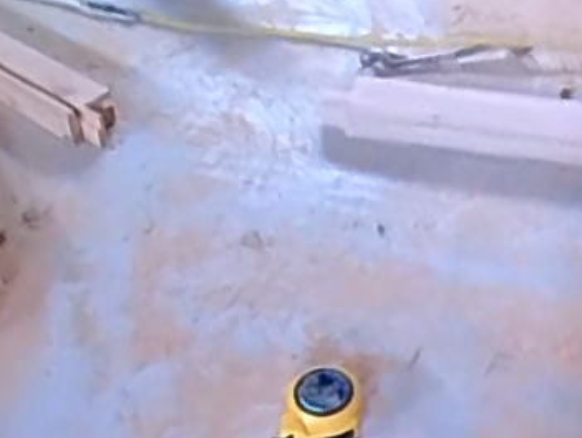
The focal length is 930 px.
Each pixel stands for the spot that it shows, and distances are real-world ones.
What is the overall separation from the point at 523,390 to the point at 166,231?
0.331 meters

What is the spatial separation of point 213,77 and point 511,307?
440mm

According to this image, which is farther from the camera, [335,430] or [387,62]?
[387,62]

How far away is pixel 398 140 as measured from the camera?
91.9 centimetres

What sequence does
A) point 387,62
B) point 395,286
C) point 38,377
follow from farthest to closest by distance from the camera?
1. point 387,62
2. point 395,286
3. point 38,377

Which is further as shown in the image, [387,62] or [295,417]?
[387,62]

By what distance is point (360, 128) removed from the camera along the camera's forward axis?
0.930 metres

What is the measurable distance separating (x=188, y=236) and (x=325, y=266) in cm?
12.6

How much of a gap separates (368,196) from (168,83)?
0.930ft

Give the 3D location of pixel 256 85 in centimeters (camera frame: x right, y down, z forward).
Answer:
(-3.9, -14.8, 102.4)

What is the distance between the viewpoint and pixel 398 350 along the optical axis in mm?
726

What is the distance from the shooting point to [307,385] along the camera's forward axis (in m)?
0.649

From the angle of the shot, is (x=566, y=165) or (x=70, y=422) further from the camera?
(x=566, y=165)

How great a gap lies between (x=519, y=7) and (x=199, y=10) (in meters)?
0.395

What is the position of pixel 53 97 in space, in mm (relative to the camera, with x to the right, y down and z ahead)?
(-241, -124, 932)

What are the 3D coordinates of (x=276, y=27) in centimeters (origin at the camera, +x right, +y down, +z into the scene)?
(-1.8, -23.2, 112.1)

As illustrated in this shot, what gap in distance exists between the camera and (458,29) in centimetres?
111.0

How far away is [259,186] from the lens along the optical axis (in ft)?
2.878

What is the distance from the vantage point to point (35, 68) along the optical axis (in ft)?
3.261

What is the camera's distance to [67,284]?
30.57 inches

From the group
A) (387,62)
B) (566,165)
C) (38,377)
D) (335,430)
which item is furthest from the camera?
(387,62)

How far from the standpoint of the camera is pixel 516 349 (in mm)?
727

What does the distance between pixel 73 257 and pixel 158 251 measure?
75 mm
